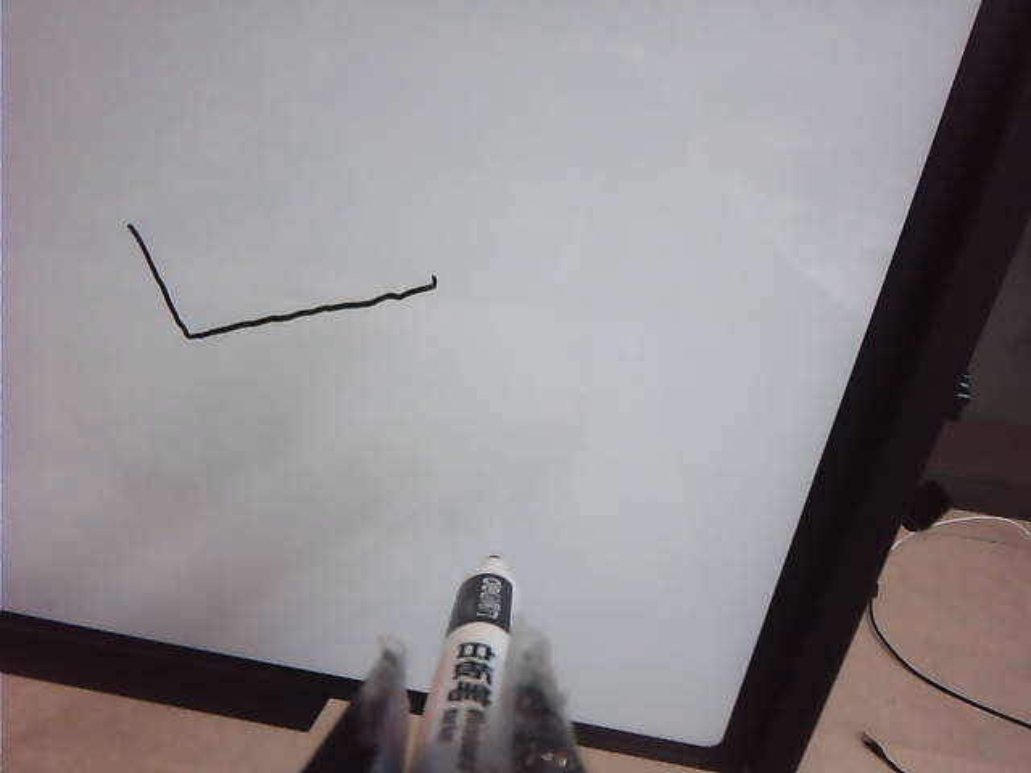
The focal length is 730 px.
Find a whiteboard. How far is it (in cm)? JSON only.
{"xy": [566, 243], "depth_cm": 29.4}
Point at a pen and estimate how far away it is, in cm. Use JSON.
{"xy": [480, 644], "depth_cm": 10.2}
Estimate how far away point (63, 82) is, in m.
0.291
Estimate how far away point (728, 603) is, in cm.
35.3
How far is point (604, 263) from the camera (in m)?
0.295
